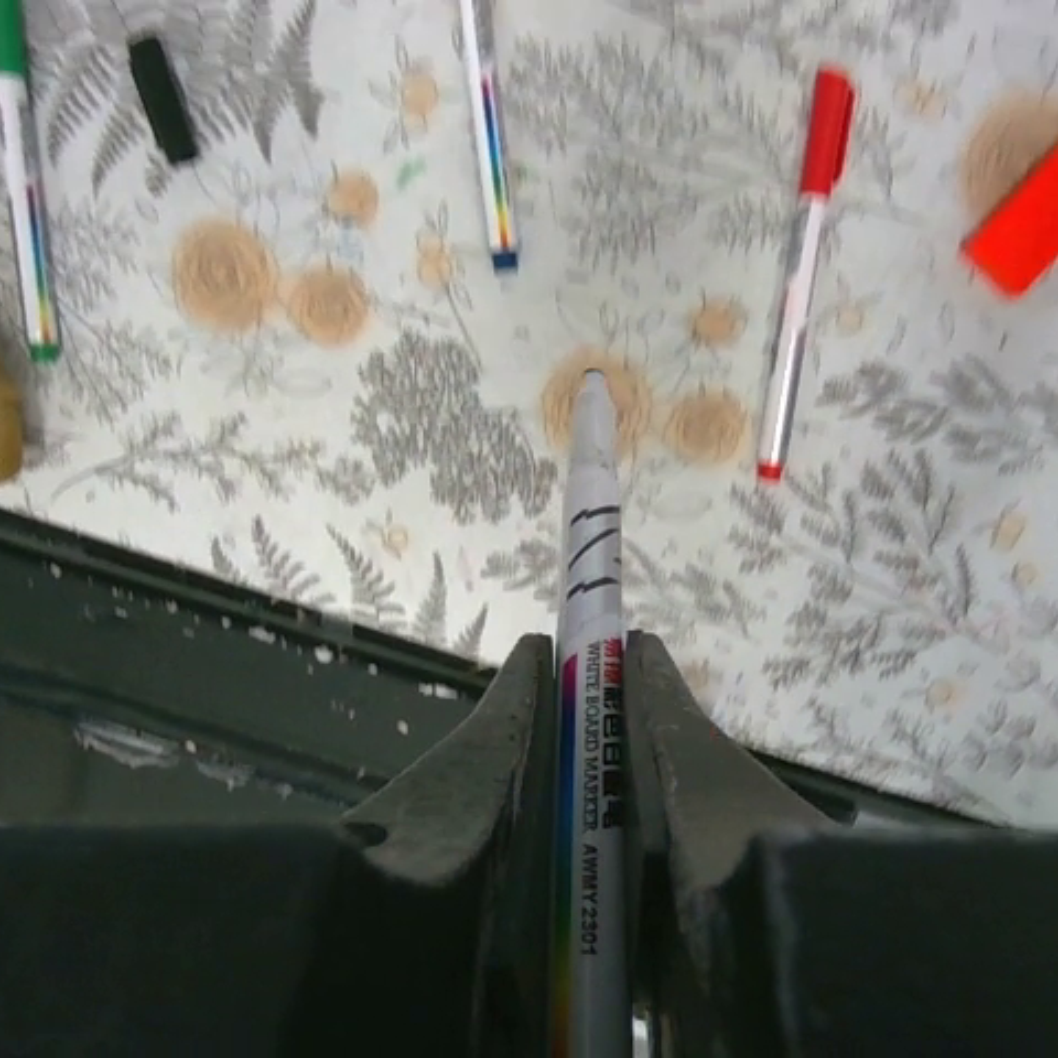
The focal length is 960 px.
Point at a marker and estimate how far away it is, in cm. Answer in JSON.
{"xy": [829, 122], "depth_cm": 32.1}
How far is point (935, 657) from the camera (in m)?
0.370
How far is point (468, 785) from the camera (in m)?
0.084
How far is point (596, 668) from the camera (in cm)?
12.0
